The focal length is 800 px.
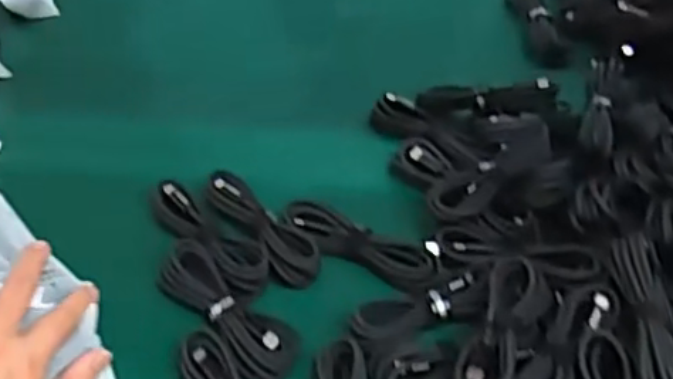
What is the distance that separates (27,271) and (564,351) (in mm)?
331

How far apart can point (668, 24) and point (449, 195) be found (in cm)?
28.6

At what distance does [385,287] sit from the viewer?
0.56m

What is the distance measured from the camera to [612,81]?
665 millimetres

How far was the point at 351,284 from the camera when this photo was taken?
0.56m

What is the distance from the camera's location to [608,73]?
0.67 metres

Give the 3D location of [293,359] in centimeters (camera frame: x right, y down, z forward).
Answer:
(-2.9, 10.6, 51.6)

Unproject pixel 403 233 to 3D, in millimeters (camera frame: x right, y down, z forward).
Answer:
(48, 32, 625)

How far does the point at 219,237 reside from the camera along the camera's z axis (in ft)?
1.85

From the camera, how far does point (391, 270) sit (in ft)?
1.87

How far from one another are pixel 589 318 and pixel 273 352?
19.5cm

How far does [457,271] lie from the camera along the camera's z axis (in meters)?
0.57

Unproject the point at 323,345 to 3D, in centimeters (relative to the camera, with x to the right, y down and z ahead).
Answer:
(-1.1, 9.8, 52.2)

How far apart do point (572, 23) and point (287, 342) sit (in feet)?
1.44

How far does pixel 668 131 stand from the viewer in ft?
2.09

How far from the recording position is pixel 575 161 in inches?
24.32
